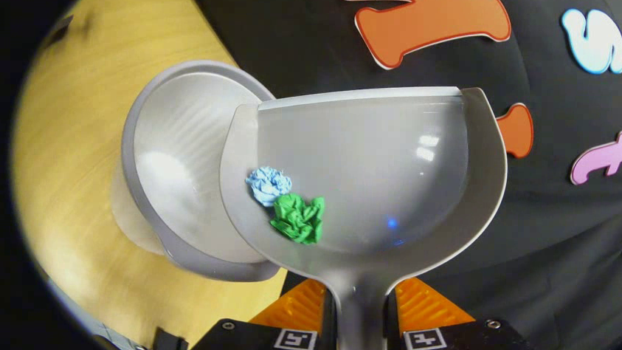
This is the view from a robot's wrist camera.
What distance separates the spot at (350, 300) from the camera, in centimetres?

That's 10.8 cm.

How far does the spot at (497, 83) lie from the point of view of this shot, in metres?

The spot at (497, 83) sits about 0.298 m away.

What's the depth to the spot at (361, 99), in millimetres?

167 mm from the camera.

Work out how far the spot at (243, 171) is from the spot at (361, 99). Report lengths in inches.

I'd say 4.2 in.

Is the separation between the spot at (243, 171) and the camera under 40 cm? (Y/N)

Y

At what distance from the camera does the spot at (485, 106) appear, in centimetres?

Depth: 12.7 cm.

